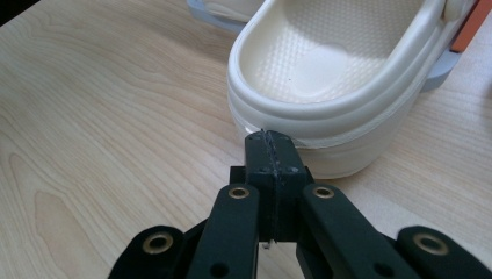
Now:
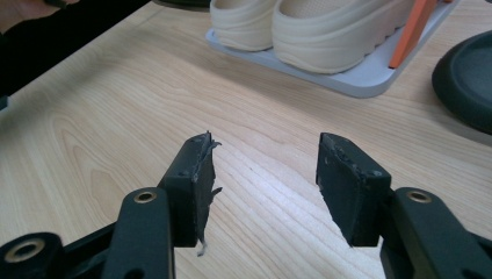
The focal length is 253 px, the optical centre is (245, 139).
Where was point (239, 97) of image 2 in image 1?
hidden
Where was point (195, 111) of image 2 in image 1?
[178, 105]
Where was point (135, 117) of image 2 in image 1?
[95, 113]
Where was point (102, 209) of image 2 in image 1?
[51, 254]
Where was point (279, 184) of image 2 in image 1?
hidden
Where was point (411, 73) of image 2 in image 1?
[475, 58]
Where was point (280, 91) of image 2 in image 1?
hidden
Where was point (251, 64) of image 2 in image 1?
hidden
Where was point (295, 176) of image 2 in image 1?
hidden
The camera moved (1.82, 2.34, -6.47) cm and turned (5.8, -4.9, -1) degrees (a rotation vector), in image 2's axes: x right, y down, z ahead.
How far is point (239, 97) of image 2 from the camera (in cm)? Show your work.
Match in image 1: hidden, so can't triangulate
Depth by eye ~ 26.1 cm
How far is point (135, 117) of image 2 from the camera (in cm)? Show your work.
Match in image 1: (95, 113)
Lens distortion: small
With the camera's turn undone = (95, 113) rotated by (-5.8, 4.9, 1) degrees = (124, 137)
Shift in y = 137 - 117 = 20 px
Pixels from centre = 137 - 139 = -2 px
Depth = (focal length * move down - pixels from centre * move ahead) / shift = (253 * 2.34 - (-2) * (-6.47)) / 20 = (592.02 - 12.94) / 20 = 579.08 / 20 = 29.0 cm
